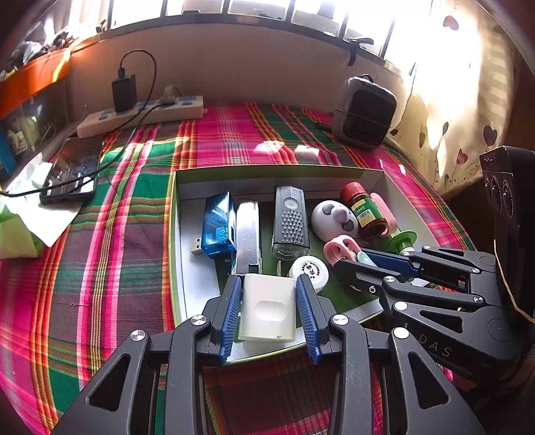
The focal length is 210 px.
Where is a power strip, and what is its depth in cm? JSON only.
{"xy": [140, 113], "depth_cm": 26.6}
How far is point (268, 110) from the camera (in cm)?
39.6
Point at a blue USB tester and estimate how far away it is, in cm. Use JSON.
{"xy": [219, 224], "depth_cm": 14.7}
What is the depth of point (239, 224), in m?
0.17
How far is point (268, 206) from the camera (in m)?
0.20
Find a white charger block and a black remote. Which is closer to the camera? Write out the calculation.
White charger block: pixel (269, 310), depth ≈ 10.7 cm
Black remote: pixel (290, 220), depth ≈ 15.8 cm
Depths: 10.7 < 15.8
Closer to the camera: white charger block
